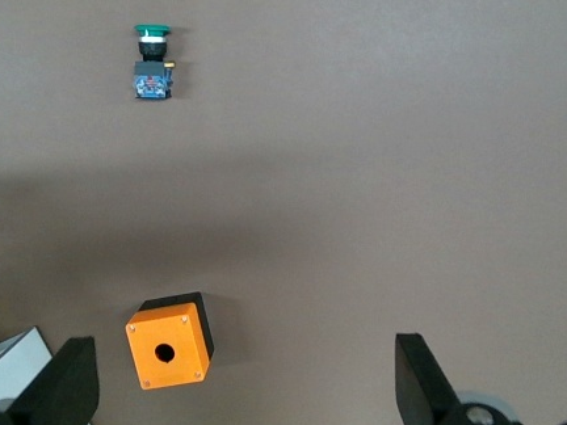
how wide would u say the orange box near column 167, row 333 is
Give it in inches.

3.5 in

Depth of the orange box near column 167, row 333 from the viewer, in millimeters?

546 mm

